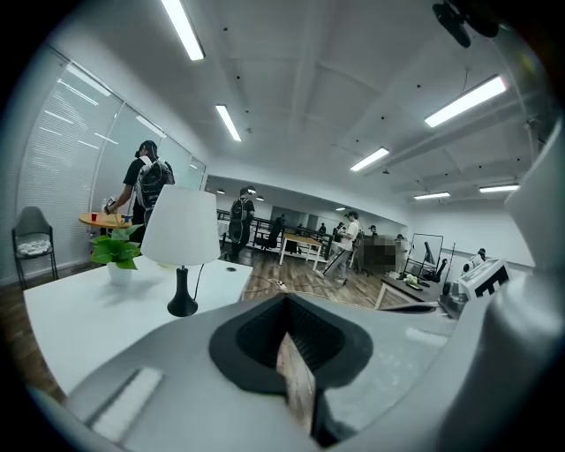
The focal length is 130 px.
In terms of depth, which comes first from the camera: the spot at (297, 182) or the spot at (330, 217)? -> the spot at (297, 182)
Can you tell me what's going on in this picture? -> A fisheye view from a gripper shows a bright office-like room with a white table in front, a lamp and a potted plant on it, and several people standing farther back among desks.
distance camera the lamp @ (181, 227)
No need to be exact. Say it as you would aloud. -> twenty-five centimetres
How far is the spot at (301, 221) from me, looking through this camera? No need to be exact. Say it as you would aloud. -> four hundred fifty-nine centimetres
Now find how far the lamp @ (181, 227) is from the spot at (293, 261). No need to be exact. Say it as you would aloud. -> three hundred fifty-seven centimetres
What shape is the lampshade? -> A tapered cylinder, slightly narrower at the top
